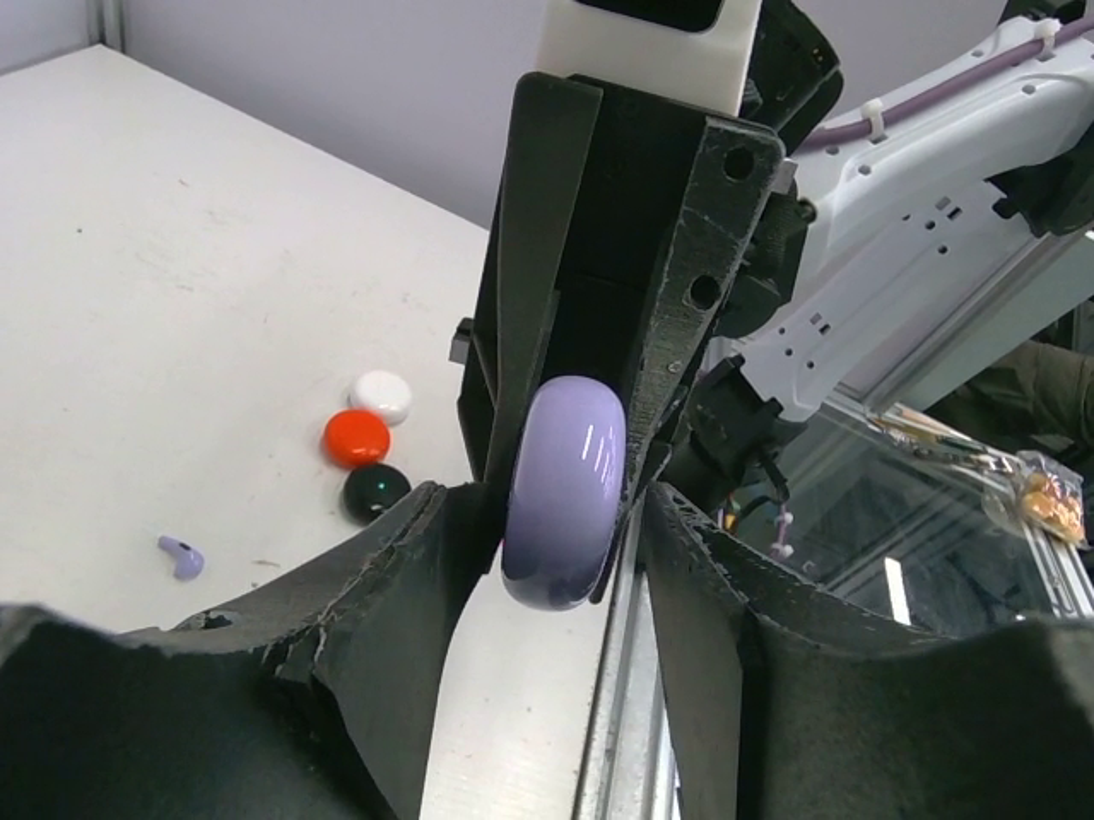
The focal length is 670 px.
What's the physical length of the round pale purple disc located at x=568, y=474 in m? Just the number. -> 0.048
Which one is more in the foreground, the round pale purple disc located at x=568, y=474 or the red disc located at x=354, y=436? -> round pale purple disc
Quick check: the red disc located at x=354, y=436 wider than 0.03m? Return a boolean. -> true
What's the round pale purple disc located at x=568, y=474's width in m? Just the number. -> 0.021
